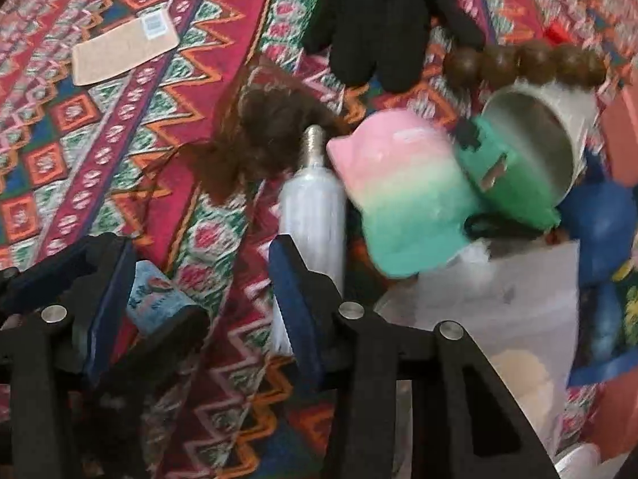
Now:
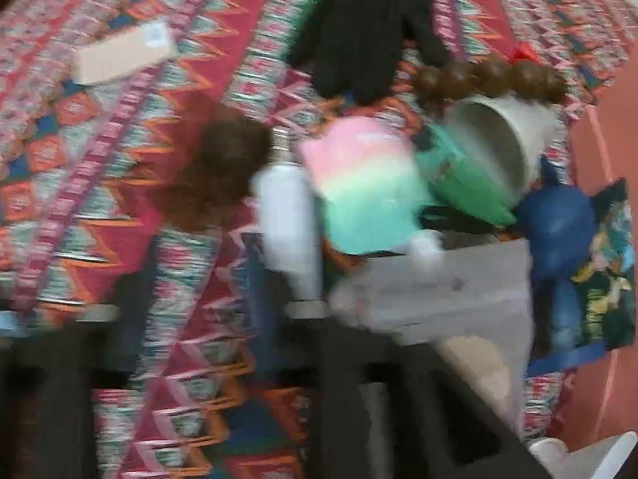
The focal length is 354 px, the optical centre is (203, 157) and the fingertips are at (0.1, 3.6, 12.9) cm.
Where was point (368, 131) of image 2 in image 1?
[404, 126]
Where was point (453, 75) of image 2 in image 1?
[494, 60]
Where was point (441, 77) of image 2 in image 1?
[479, 62]
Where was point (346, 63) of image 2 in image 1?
[369, 46]
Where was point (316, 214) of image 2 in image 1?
[348, 229]
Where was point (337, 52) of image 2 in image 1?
[358, 34]
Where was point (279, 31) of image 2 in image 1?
[290, 12]
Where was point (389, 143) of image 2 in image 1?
[429, 140]
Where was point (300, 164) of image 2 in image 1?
[331, 169]
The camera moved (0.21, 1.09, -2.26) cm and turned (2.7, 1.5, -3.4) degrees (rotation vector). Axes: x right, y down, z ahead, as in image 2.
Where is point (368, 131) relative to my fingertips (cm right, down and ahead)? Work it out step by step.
In image 1: (404, 126)
Lens distortion: too large to triangulate
Estimated depth ≈ 16.1 cm
Right of the camera ≈ 8.1 cm
Down from the camera ≈ -1.3 cm
From the fingertips = (right, down, depth) − fingertips = (8.1, -1.3, 16.1) − (0.1, 3.6, 12.9) = (8.0, -4.9, 3.2) cm
Between the fingers? no
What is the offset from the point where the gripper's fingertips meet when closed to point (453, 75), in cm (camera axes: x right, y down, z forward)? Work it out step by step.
In image 1: (494, 60)
Lens distortion: too large to triangulate
Estimated depth ≈ 13.9 cm
Right of the camera ≈ 12.3 cm
Down from the camera ≈ -4.0 cm
From the fingertips = (right, down, depth) − fingertips = (12.3, -4.0, 13.9) − (0.1, 3.6, 12.9) = (12.2, -7.6, 1.0) cm
Between the fingers? no
